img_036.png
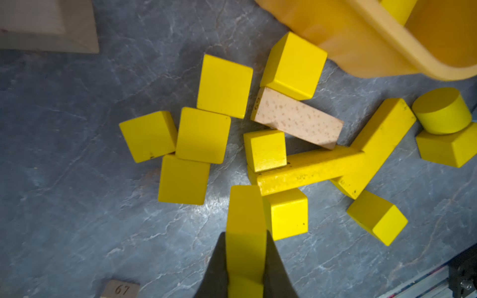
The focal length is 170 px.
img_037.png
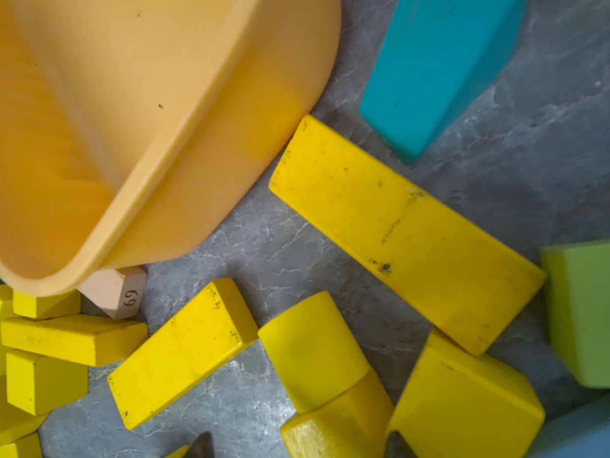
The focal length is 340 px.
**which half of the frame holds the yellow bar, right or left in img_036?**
right

